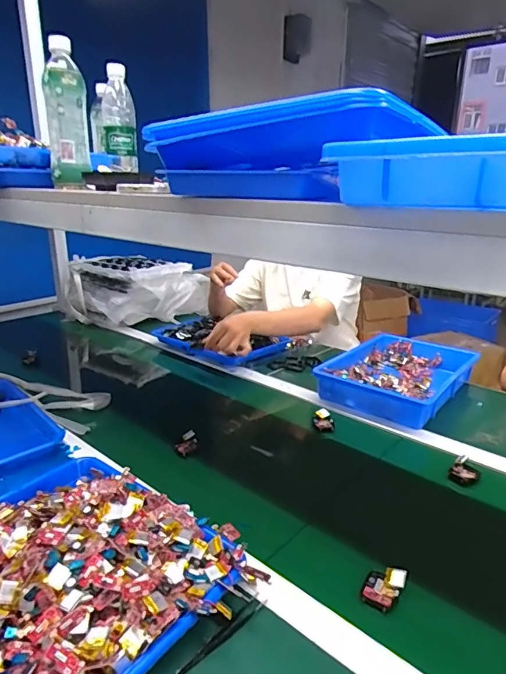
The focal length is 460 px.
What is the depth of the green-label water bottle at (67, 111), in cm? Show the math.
Edges: (58, 34), (75, 188)
True span ~ 25.0 cm
Apparent span = sqrt((75 - 58)**2 + (188 - 34)**2) = 155 px
Distance = focal length * true span / apparent span = 460 * 25.0 / 155 = 74.2 cm
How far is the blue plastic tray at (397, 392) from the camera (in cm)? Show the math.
Edges: (313, 369), (453, 396)
True span ~ 31.9 cm
Apparent span = sqrt((453 - 313)**2 + (396 - 369)**2) = 143 px
Distance = focal length * true span / apparent span = 460 * 31.9 / 143 = 102.6 cm
